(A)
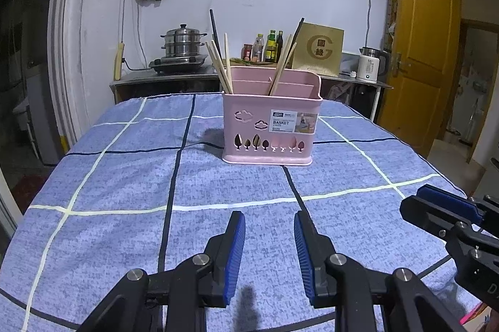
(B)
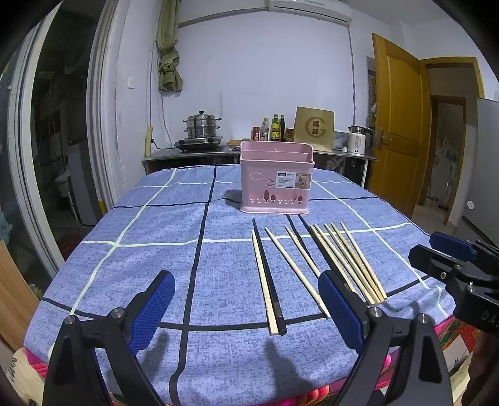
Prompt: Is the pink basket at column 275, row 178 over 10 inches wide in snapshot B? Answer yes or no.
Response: no

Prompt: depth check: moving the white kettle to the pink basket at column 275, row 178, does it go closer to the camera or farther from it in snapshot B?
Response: closer

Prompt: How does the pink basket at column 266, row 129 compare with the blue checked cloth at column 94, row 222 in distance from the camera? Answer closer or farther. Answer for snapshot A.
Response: farther

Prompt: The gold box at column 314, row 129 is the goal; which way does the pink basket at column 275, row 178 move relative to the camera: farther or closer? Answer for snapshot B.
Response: farther

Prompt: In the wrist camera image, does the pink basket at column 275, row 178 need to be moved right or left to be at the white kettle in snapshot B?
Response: right

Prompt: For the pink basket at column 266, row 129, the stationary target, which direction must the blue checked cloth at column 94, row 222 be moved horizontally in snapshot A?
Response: right

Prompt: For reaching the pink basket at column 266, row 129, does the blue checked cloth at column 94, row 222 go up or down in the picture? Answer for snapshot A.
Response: up

